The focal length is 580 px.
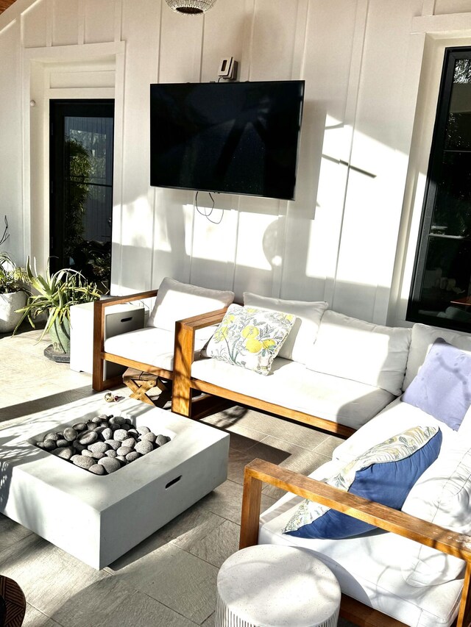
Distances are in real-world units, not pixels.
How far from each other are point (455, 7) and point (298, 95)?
1064 mm

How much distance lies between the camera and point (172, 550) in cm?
260

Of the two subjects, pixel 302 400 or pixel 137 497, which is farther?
pixel 302 400

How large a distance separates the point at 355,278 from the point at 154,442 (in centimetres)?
197

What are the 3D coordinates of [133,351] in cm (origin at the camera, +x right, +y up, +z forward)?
(-74, -28, 421)

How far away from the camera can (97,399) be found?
11.1ft

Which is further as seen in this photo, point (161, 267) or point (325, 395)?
point (161, 267)

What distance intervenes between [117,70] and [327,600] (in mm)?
4624

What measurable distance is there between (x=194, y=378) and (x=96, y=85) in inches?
128

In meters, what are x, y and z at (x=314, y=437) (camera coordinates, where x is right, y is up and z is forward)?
(0.53, -0.83, 3.84)

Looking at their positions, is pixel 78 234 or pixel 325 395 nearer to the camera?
pixel 325 395

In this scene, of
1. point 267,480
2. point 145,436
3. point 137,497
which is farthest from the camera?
point 145,436

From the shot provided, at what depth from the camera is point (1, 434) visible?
9.50 ft

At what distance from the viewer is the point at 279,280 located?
4.49m

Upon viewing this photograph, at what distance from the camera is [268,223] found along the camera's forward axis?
4465 millimetres

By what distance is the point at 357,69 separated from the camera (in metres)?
3.91

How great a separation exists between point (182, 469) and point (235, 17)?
3.38m

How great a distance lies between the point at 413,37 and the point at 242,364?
2.35 m

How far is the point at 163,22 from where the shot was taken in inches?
185

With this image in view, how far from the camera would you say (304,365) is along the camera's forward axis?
3.94 metres

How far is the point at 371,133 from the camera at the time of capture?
12.9 feet

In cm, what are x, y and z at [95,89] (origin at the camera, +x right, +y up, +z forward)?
(-135, 216, 556)

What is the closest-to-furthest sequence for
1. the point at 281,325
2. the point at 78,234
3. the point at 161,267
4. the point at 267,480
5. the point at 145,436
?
the point at 267,480 → the point at 145,436 → the point at 281,325 → the point at 161,267 → the point at 78,234
